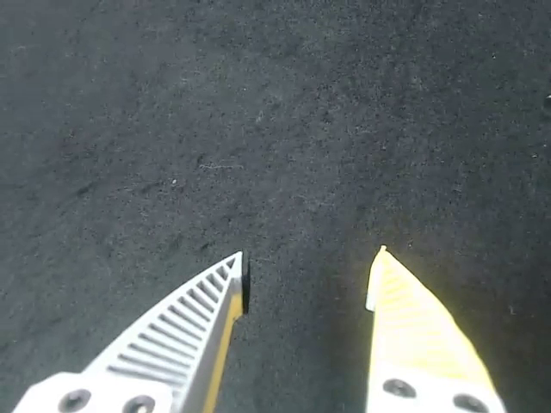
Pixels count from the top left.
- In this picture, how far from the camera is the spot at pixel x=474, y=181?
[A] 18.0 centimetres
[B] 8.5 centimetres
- A
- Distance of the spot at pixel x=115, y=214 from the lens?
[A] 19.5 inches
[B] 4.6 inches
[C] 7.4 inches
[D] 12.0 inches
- C
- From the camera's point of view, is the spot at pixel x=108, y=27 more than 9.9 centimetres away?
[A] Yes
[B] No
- A
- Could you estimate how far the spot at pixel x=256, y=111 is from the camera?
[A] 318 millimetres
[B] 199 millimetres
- B
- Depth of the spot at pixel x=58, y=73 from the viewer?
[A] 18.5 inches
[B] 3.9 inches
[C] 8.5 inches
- C
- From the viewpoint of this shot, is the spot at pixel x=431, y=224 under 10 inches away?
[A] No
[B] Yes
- B
